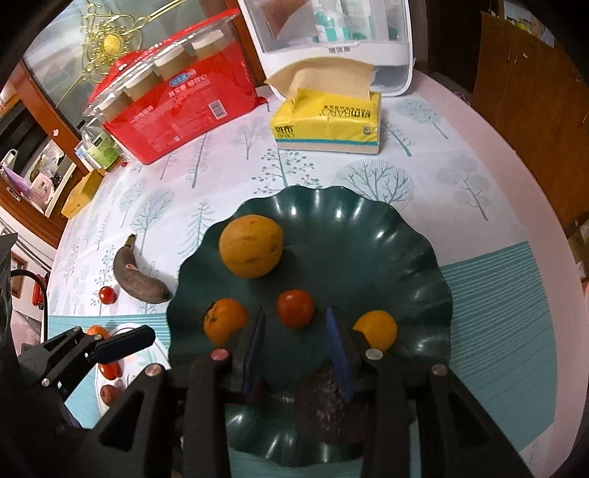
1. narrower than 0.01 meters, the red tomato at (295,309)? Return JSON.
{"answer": false}
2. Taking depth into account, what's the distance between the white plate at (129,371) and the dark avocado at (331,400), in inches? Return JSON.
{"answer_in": 9.7}
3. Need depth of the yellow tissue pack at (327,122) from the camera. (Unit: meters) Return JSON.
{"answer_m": 0.219}
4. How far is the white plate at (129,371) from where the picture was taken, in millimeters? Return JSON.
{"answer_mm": 189}
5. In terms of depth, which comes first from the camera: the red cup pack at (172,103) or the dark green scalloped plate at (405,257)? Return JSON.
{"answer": "dark green scalloped plate"}
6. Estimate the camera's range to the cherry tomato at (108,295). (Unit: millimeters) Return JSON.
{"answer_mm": 228}
